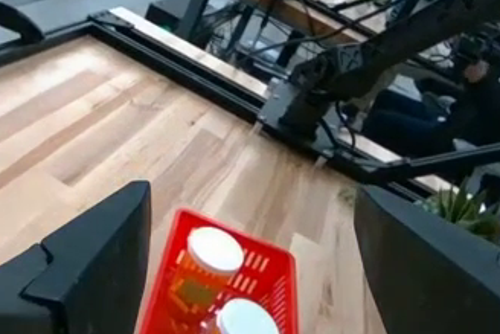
required TCP move to reach the red basket near (264, 281): 33 mm to the right; 225 mm down; 268 mm forward
end effector to the white cap near (244, 321) axial: 172 mm
Camera frame vertical offset sign from the gripper's centerline for the white cap near (244, 321): Down
